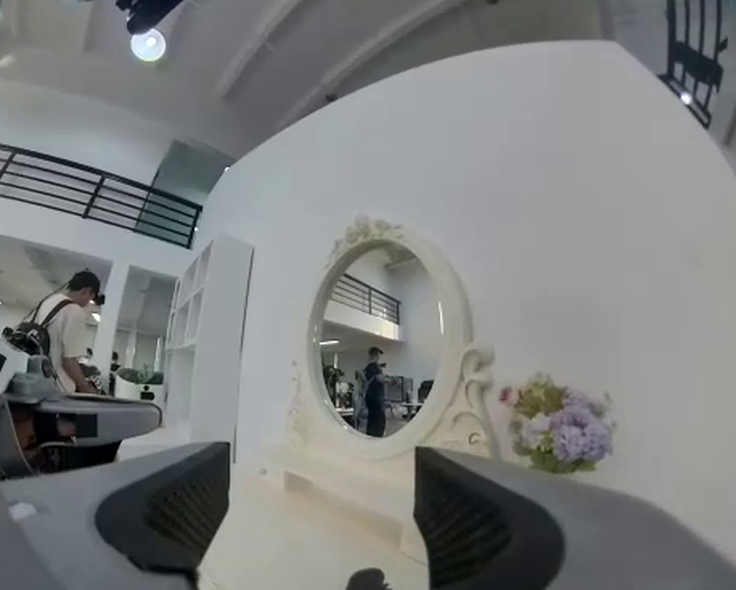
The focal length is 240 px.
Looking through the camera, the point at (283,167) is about 4.8 feet away.
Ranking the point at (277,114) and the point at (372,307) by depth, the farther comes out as the point at (277,114).
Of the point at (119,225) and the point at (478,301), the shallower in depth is the point at (478,301).
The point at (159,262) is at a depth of 8.2 feet.
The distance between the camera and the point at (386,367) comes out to 2.2 feet.
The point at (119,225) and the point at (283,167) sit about 9.3 feet from each other.
